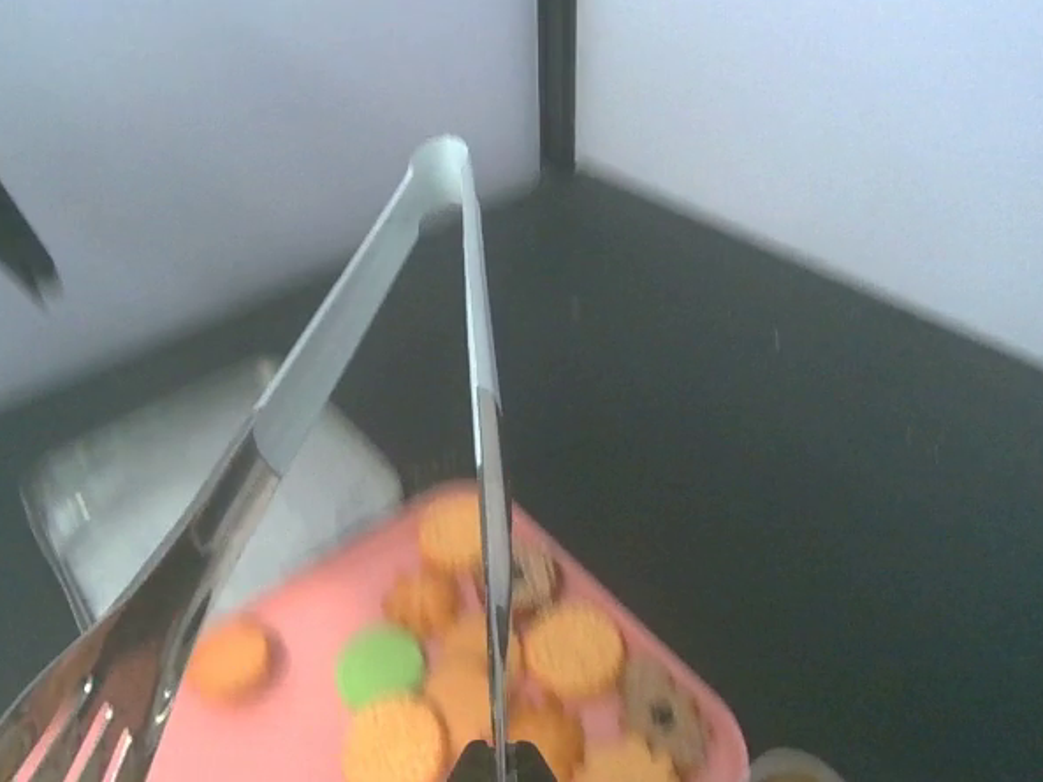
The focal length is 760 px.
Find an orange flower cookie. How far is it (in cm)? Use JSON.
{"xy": [576, 649], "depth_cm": 35.9}
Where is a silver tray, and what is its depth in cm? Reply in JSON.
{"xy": [109, 487], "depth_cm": 47.6}
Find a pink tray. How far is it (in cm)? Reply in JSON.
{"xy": [264, 738], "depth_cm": 34.6}
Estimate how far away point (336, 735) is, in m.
0.35
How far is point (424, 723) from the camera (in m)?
0.33
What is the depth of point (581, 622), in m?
0.37
